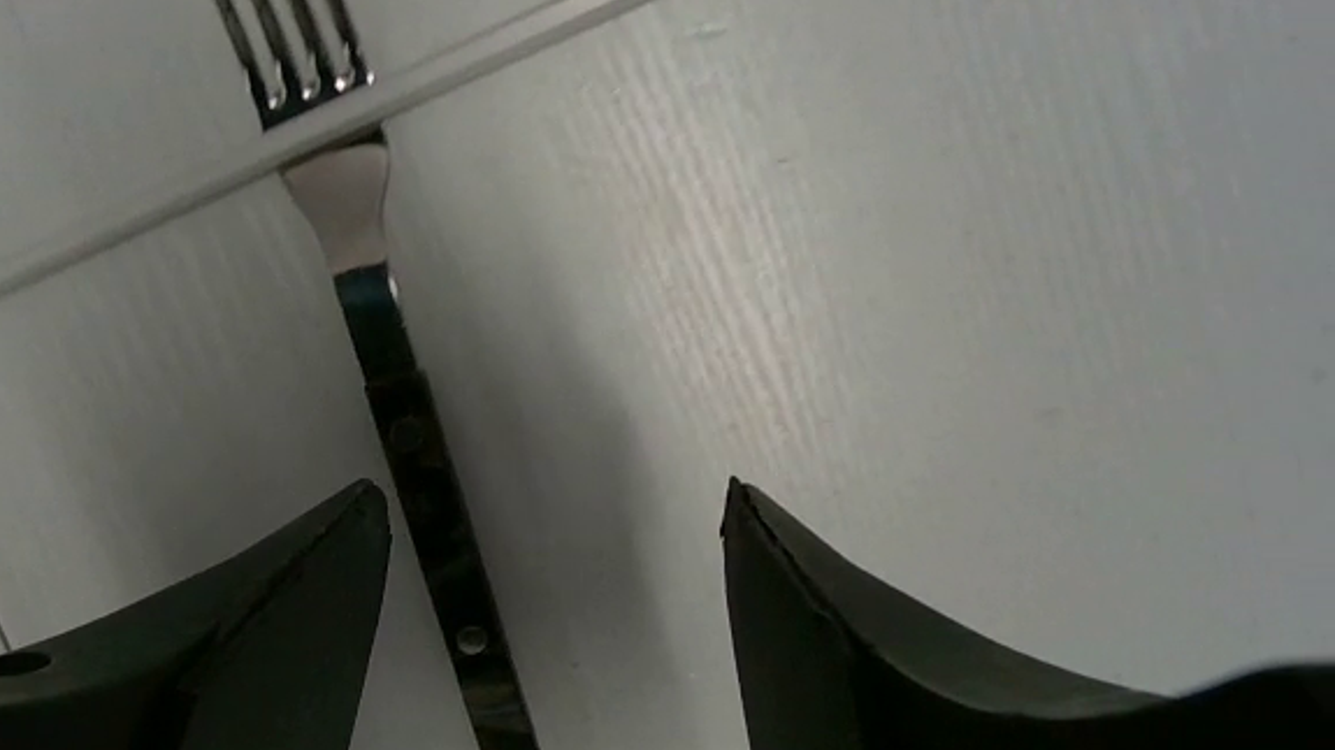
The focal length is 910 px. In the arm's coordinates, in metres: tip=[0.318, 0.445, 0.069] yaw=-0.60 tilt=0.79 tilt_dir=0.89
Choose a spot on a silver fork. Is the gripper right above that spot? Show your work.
Silver fork: pixel (337, 186)
Spot straight below the gripper: (546, 455)
Offset right in the picture: about -0.042 m
Offset up in the picture: about 0.056 m
Picture right, in the arm's axes = (cos(yaw), sin(yaw)) = (cos(-0.60), sin(-0.60)) = (0.825, -0.565)
Picture up, in the arm's axes = (-sin(yaw), cos(yaw)) = (0.565, 0.825)
Move = offset right * picture right + offset up * picture up = -0.042 * (0.825, -0.565) + 0.056 * (0.565, 0.825) = (-0.003, 0.070) m
New position = tip + move = (0.318, 0.445) + (-0.003, 0.070) = (0.315, 0.515) m
Length of the move = sqrt((-0.003)^2 + 0.070^2) = 0.070 m
Lined up (within 0.02 m)? 0.070 >= 0.02, so no
